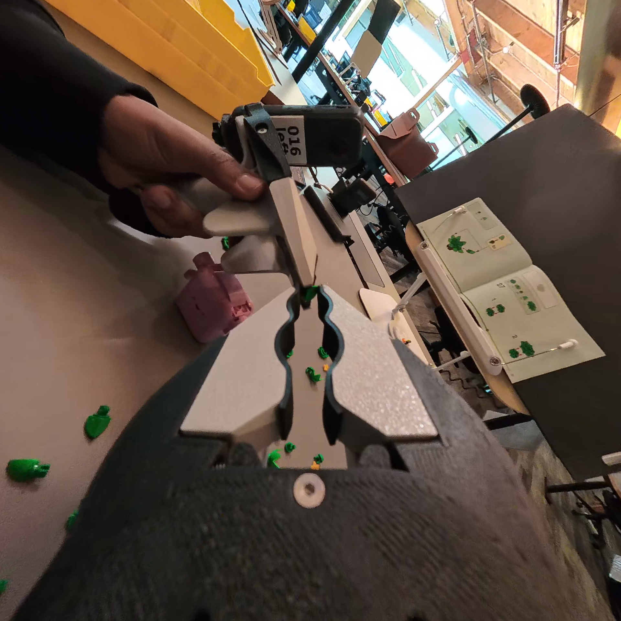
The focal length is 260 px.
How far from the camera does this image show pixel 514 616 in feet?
0.120

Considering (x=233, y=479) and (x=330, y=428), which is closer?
(x=233, y=479)

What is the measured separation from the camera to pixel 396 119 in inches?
82.39

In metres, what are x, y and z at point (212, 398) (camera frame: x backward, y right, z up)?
(-0.072, -0.027, -0.024)

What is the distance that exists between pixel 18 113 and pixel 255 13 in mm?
1514

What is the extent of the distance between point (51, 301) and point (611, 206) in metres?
0.601

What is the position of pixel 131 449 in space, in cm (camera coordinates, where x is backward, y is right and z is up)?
(-6.0, -4.1, -3.2)

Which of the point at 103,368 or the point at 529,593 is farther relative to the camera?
the point at 103,368

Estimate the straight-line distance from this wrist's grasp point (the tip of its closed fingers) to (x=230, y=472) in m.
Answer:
0.112

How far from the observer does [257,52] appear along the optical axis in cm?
45.9

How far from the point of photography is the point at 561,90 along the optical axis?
4.023 metres

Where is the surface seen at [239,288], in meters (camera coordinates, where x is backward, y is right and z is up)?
(-0.208, -0.057, 0.018)

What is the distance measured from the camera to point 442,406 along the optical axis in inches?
2.77

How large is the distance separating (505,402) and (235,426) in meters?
0.382

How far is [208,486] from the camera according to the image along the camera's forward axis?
5.0cm

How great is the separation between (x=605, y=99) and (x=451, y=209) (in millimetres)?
4707

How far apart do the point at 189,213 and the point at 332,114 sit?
138 mm

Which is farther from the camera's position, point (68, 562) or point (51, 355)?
point (51, 355)

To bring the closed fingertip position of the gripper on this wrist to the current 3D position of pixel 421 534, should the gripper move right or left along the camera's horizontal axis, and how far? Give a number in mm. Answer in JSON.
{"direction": "right", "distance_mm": 19}

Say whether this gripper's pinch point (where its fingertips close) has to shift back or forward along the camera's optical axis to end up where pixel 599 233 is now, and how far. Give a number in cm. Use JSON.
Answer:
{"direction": "forward", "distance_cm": 18.6}

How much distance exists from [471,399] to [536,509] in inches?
45.16

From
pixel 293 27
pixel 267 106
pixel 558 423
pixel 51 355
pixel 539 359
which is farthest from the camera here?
pixel 293 27

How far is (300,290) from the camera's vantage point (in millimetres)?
143

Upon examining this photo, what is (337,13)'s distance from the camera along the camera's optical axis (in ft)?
3.938

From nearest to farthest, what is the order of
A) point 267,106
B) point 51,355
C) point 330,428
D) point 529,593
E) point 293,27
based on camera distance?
point 529,593
point 330,428
point 51,355
point 267,106
point 293,27

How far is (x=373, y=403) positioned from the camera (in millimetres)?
71

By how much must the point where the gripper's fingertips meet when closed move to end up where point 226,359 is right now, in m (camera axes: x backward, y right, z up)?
(0.068, -0.027, -0.030)
